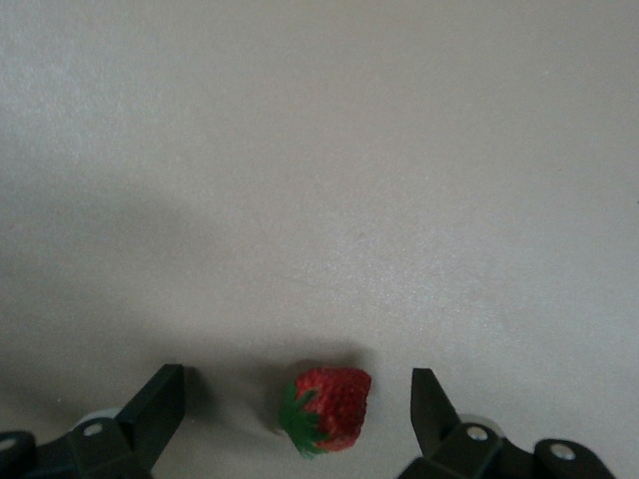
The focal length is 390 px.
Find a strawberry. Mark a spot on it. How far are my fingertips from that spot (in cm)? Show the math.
Where the fingertips would meet: at (298, 389), depth ≈ 16.4 cm
Strawberry: at (322, 411), depth ≈ 13.8 cm
Ahead = object depth - fingertip depth = 13.8 - 16.4 = -2.6 cm
Right of the fingertips ≈ 1.0 cm
Down from the fingertips ≈ -0.2 cm
Distance = √(ahead² + right² + down²) = √((-2.6)² + 1.0² + (-0.2)²) = 2.8 cm
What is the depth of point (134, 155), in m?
0.14
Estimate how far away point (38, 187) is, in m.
0.14
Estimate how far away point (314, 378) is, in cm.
14.6
